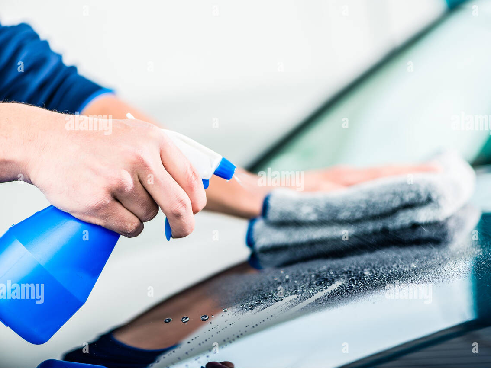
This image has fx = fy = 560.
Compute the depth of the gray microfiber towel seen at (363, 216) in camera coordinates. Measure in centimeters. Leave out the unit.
53.5
